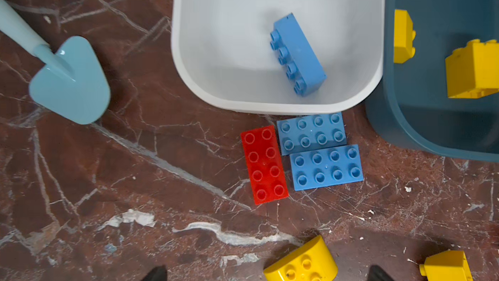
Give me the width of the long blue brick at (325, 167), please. About 0.031 metres.
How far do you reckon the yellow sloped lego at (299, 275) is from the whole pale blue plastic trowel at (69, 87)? About 0.276 metres.
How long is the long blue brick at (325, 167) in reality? About 0.064 metres.
